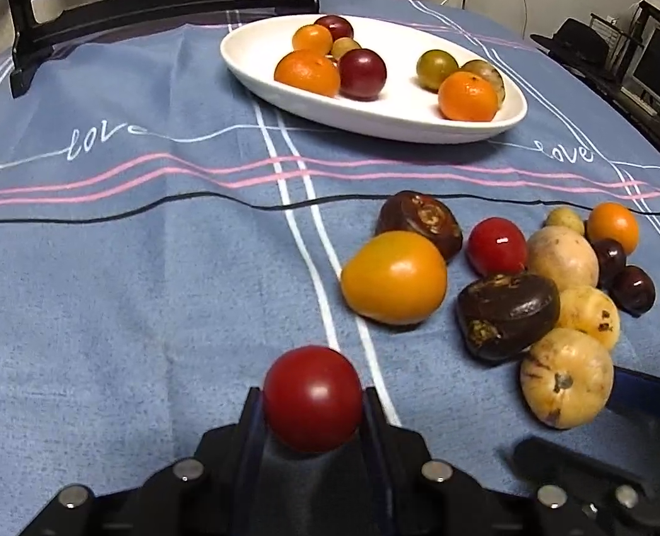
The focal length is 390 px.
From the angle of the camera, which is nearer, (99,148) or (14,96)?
(99,148)

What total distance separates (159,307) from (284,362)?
2.72 inches

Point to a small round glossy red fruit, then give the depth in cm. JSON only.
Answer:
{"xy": [312, 398], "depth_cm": 10.2}

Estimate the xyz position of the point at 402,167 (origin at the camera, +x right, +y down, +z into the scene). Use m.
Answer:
(0.045, -0.063, 0.233)

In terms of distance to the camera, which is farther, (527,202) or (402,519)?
(527,202)

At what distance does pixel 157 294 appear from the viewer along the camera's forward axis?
152 mm

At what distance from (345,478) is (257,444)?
0.038 meters

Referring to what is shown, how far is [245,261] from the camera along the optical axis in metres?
0.168

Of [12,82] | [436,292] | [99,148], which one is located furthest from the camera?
[12,82]

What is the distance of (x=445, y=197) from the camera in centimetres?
22.0

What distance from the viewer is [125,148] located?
0.201 meters

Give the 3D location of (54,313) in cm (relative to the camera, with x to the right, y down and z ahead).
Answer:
(-11.8, 1.8, 13.5)

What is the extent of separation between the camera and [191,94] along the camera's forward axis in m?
0.253

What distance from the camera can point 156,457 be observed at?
0.108 metres

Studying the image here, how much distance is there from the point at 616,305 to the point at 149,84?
369mm

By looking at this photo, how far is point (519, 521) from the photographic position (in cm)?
6.2

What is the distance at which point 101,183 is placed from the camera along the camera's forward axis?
188 mm

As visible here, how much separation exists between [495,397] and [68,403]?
168 mm

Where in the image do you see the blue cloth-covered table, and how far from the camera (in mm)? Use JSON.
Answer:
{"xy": [59, 308], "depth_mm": 137}
